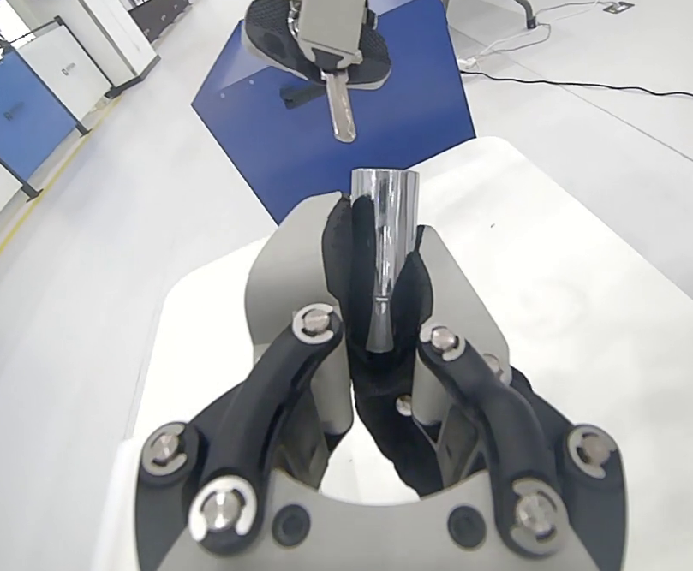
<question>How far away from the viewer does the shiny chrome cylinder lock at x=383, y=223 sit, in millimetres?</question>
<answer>115mm.</answer>
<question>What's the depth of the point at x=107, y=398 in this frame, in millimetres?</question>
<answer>The camera is 1569mm from the point at x=107, y=398.</answer>
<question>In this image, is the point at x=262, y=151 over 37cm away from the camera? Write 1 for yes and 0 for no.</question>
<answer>1</answer>
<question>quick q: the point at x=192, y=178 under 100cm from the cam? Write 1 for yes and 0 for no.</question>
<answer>0</answer>
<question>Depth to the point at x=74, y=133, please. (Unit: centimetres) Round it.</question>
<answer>Looks like 475cm.</answer>
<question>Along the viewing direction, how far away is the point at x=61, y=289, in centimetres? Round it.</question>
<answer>About 232cm.</answer>
